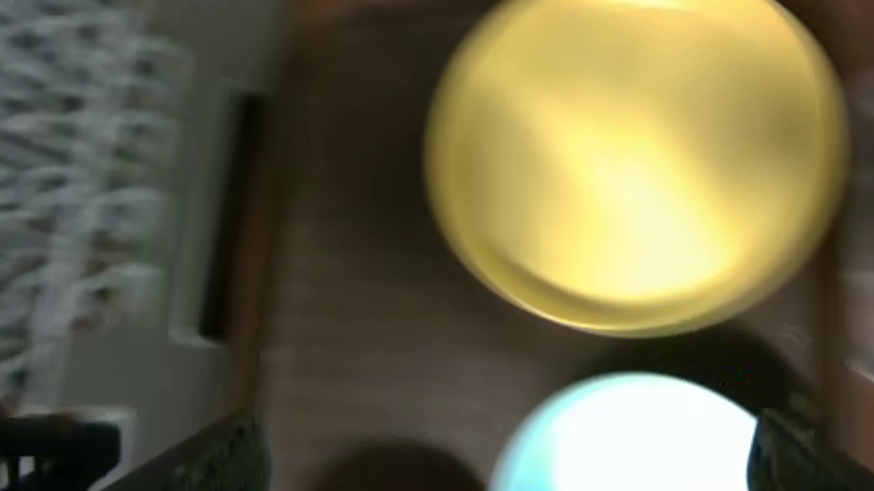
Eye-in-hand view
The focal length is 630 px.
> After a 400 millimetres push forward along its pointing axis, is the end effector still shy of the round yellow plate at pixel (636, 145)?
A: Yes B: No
B: No
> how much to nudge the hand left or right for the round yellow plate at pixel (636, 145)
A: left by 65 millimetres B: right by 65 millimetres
B: right by 65 millimetres
